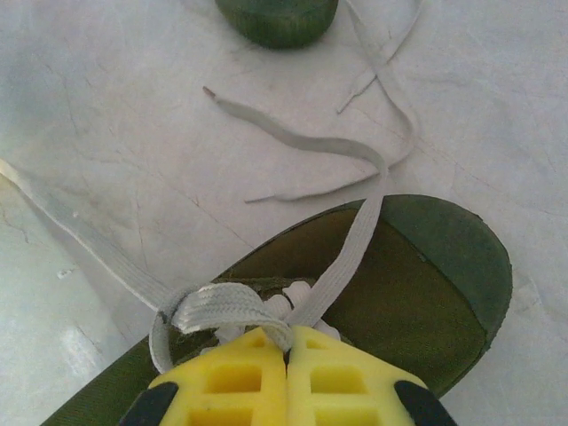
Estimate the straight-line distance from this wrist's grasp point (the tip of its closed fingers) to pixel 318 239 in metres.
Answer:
0.086

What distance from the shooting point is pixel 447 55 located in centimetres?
25.3

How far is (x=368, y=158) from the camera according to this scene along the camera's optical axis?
0.743ft

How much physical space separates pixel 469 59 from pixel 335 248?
18.7 cm

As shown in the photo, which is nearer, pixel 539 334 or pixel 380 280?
pixel 380 280

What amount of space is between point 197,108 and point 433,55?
177mm

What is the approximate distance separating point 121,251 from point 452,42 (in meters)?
0.276

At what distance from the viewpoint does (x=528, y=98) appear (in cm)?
23.3

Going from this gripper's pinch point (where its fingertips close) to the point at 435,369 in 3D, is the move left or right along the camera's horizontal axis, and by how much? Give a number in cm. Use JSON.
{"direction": "right", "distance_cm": 6.4}

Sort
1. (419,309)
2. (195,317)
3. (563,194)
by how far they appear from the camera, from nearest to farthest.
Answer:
(195,317) < (419,309) < (563,194)

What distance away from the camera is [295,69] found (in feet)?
0.852

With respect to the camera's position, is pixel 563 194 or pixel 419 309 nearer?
pixel 419 309

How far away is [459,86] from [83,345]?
0.958 ft

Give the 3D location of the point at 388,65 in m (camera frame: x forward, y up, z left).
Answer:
(0.254, 0.109, -0.079)

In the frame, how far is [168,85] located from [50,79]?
101 mm

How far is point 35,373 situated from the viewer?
19.3 centimetres

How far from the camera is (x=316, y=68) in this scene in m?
0.258

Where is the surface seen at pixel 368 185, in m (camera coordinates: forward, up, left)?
(0.219, 0.018, -0.056)

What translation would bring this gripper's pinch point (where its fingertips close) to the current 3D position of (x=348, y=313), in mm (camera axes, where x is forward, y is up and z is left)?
(53, -7, -27)

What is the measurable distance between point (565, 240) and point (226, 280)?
0.627 feet

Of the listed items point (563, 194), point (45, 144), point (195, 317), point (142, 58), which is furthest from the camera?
point (142, 58)

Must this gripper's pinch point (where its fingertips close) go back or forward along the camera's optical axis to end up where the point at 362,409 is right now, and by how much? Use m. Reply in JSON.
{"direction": "back", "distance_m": 0.035}

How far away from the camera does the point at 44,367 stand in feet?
0.637

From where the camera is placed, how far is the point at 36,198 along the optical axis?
0.236 m

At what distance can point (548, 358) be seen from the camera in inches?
6.90

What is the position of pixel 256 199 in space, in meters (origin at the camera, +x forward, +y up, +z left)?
(0.222, 0.010, 0.015)

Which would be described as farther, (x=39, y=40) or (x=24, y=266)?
(x=39, y=40)
